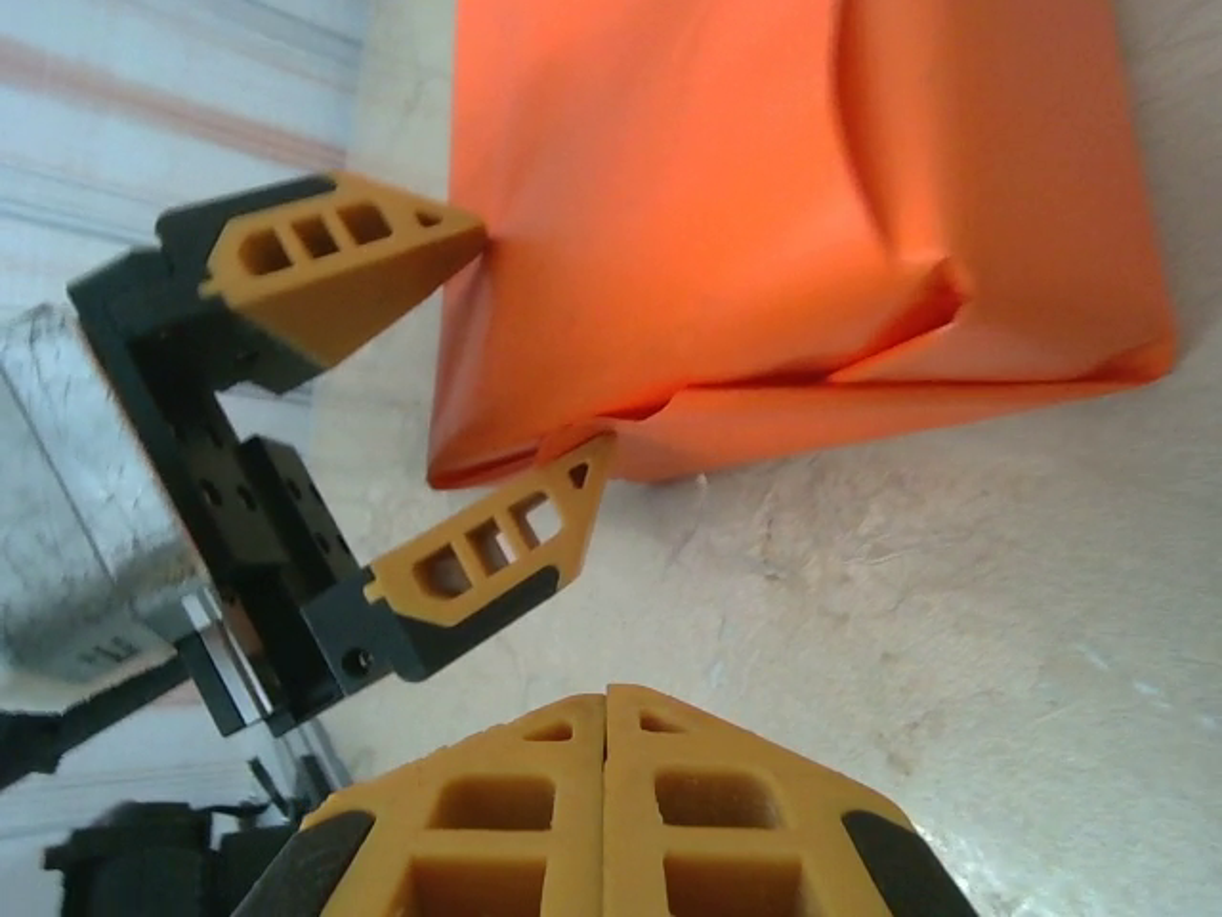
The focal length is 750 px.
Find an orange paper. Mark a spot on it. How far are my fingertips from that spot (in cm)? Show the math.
Where the fingertips would meet: pixel (612, 725), depth ≈ 9.4 cm
Orange paper: pixel (791, 224), depth ≈ 9.4 cm
Forward = object depth - fingertip depth = 9.4 - 9.4 = 0.0 cm
Right of the fingertips ≈ 2.2 cm
Down from the fingertips ≈ -6.3 cm
Distance = √(forward² + right² + down²) = √(0.0² + 2.2² + (-6.3)²) = 6.7 cm
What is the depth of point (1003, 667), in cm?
13.9
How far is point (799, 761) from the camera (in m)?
0.073
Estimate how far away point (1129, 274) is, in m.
0.108
